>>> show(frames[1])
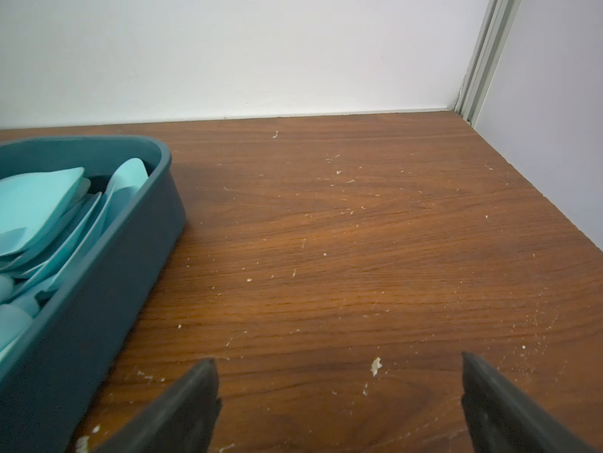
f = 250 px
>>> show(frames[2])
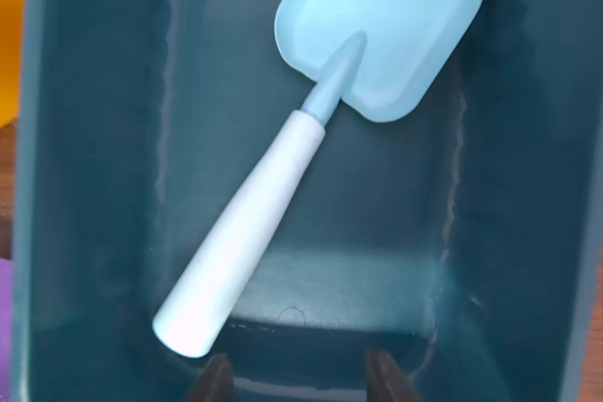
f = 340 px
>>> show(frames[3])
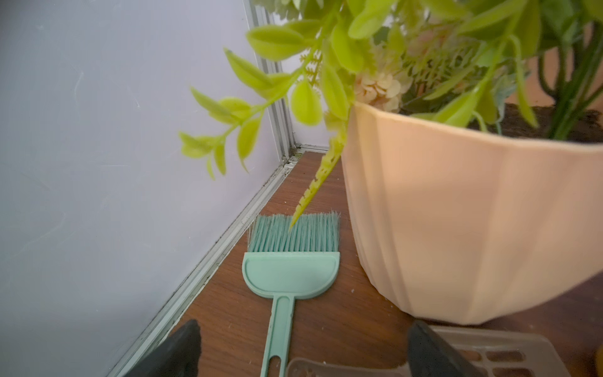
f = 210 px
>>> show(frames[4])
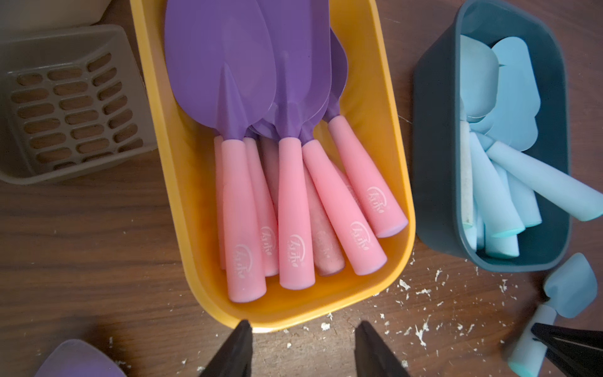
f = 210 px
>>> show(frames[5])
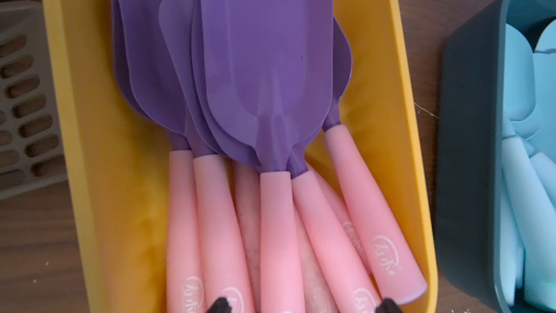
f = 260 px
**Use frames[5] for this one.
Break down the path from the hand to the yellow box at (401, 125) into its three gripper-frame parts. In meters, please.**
0.061m to the right; 0.025m up; 0.084m forward.

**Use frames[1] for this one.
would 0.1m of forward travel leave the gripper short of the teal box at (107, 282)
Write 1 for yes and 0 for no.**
0

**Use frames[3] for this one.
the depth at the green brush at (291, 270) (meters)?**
0.254m.

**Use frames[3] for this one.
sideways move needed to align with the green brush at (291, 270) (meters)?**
0.012m to the left.

